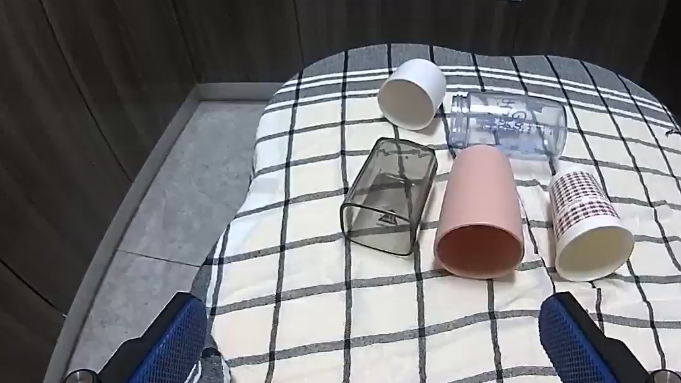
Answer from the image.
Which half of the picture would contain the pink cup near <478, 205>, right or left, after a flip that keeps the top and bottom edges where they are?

left

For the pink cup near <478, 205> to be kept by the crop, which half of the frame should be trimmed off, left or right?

left

